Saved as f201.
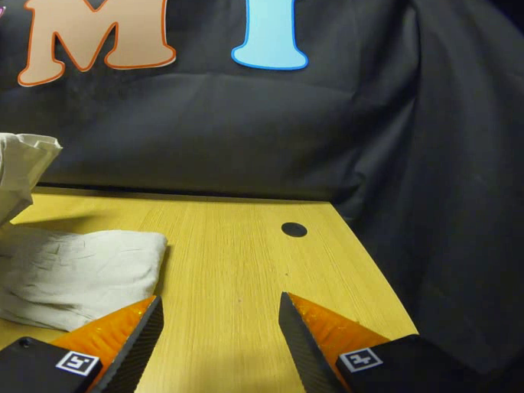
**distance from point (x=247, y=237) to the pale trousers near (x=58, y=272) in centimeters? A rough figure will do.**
35 cm

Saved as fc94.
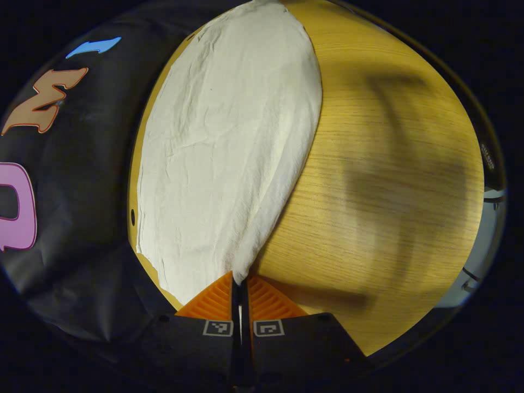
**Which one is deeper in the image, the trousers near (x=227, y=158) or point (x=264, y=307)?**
It would be the trousers near (x=227, y=158).

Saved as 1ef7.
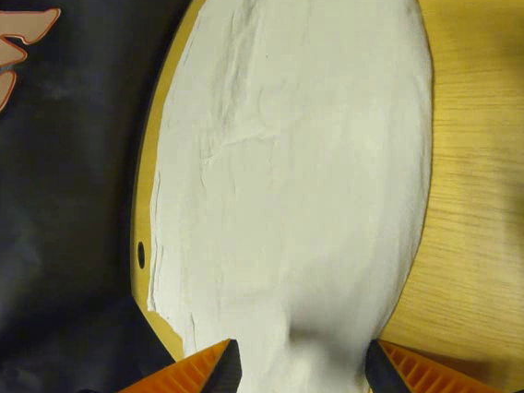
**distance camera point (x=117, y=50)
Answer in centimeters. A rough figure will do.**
Estimated at 51 cm.

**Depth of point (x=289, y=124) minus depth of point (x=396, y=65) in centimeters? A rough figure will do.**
6 cm.

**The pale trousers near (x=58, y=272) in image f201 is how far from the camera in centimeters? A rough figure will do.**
Depth: 24 cm.

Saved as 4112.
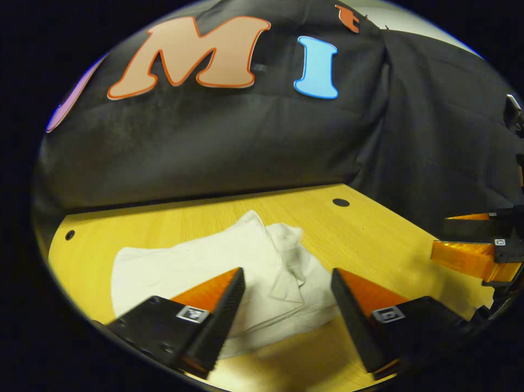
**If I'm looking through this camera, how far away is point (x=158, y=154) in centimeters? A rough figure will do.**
That's 34 cm.

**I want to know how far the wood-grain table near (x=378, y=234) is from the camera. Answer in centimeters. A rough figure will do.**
The depth is 33 cm.

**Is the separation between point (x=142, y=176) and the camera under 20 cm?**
no

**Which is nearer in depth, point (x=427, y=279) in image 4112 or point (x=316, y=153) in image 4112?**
Going with point (x=427, y=279) in image 4112.

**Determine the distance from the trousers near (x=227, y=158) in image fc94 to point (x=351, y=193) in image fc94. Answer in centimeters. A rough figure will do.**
Around 10 cm.

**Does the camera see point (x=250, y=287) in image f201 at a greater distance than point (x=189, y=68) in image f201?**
no

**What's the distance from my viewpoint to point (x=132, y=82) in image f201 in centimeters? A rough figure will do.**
Around 41 cm.

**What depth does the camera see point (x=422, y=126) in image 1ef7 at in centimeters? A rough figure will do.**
Around 11 cm.

